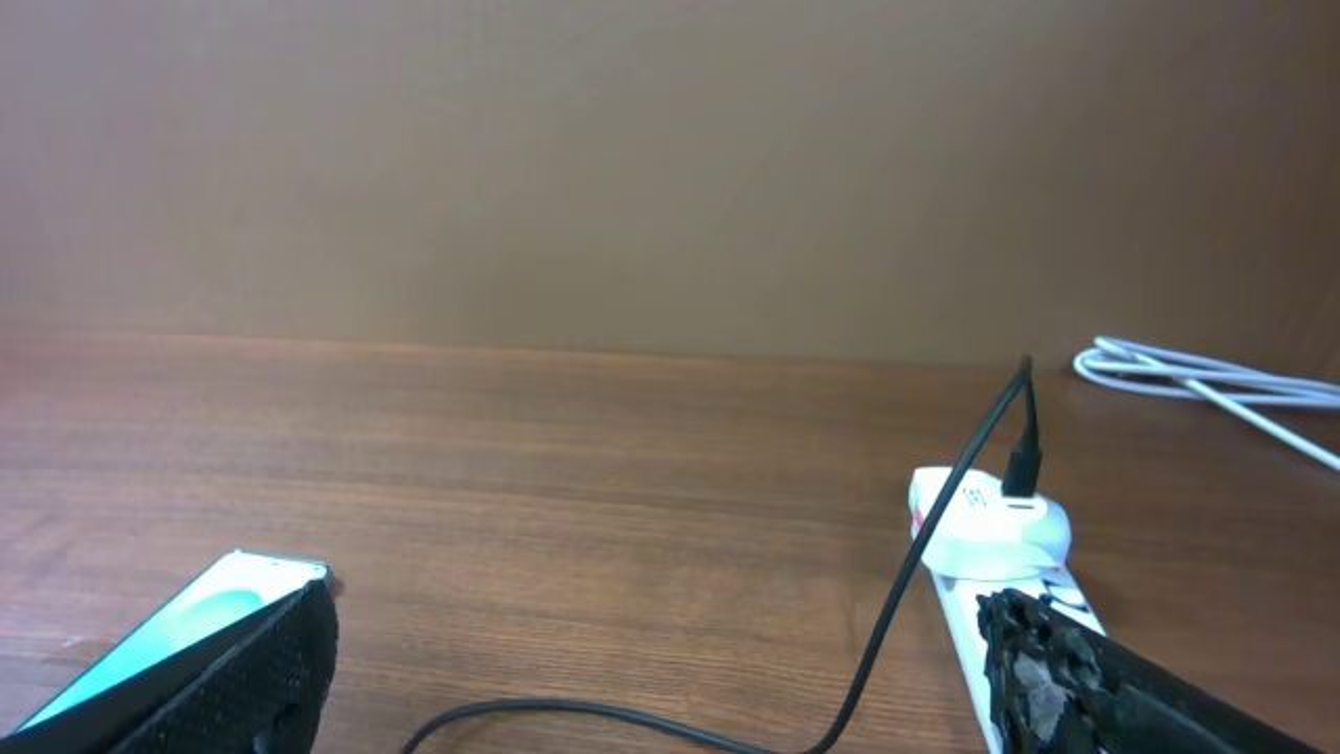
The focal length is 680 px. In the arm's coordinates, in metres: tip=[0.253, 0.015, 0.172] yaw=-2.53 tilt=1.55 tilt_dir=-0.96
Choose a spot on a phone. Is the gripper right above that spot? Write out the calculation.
Phone: pixel (248, 579)
Going straight down, the gripper lands: below the picture
Gap right in the picture ~ -0.219 m
Gap up in the picture ~ 0.204 m
Picture right, in the arm's axes = (cos(yaw), sin(yaw)) = (cos(-2.53), sin(-2.53)) = (-0.819, -0.574)
Picture up, in the arm's axes = (-sin(yaw), cos(yaw)) = (0.574, -0.819)
Move = gap right * picture right + gap up * picture up = -0.219 * (-0.819, -0.574) + 0.204 * (0.574, -0.819) = (0.296, -0.041) m
Target = tip + move = (0.253, 0.015) + (0.296, -0.041) = (0.549, -0.026) m
Distance to move = sqrt(0.296**2 + (-0.041)**2) = 0.299 m
Lined up (within 0.02 m)? 0.299 >= 0.02, so no
